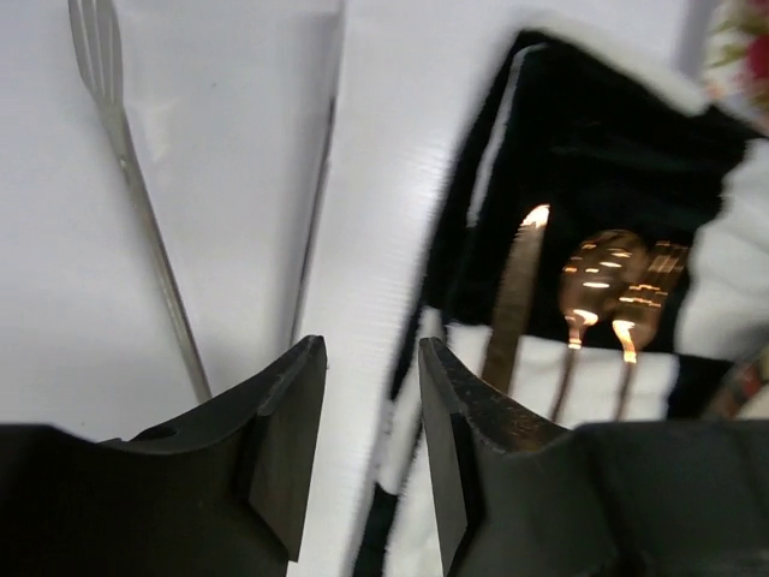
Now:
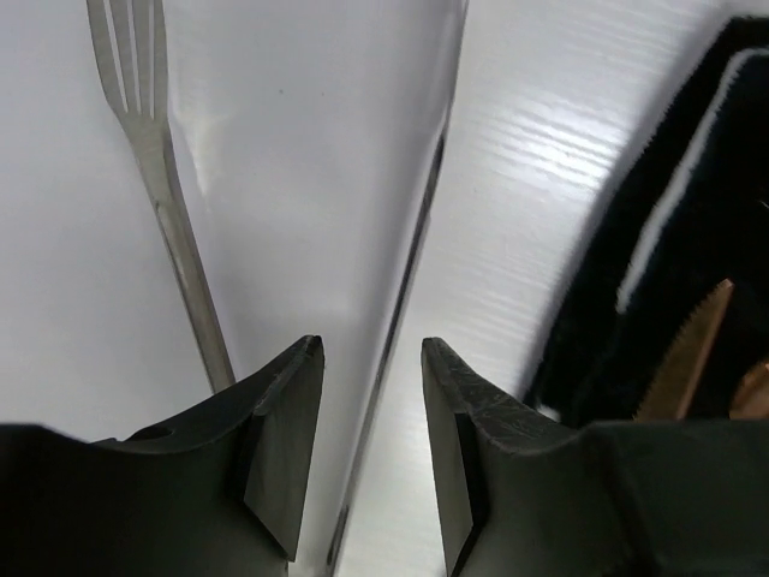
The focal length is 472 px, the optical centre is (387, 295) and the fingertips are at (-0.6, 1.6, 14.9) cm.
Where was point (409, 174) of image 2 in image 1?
[312, 146]
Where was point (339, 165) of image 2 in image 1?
[258, 140]
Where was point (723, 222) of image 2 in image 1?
[532, 161]
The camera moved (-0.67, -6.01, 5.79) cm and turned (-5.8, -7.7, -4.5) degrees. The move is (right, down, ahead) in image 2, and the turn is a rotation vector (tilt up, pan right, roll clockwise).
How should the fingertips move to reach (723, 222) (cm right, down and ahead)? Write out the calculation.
Match in image 1: (532, 161)
Lens distortion: small
Corrected for the turn = (532, 161) rotated by (5.8, 7.7, 4.5) degrees = (625, 114)
Shift in y = 114 − 222 = -108 px
Pixels from centre = 114 − 295 = -181 px
Depth = (focal length × move down − pixels from centre × move ahead) / shift = (472 × (-6.01) − (-181) × 5.79) / (-108) = (-2836.72 − (-1047.99)) / (-108) = -1788.73 / (-108) = 16.6 cm
Right of the camera ≈ 12.0 cm
Down from the camera ≈ -2.6 cm
From the fingertips = (right, down, depth) − fingertips = (12.0, -2.6, 16.6) − (-0.6, 1.6, 14.9) = (12.6, -4.2, 1.7) cm
If I closed now, would that point be between the fingertips? no
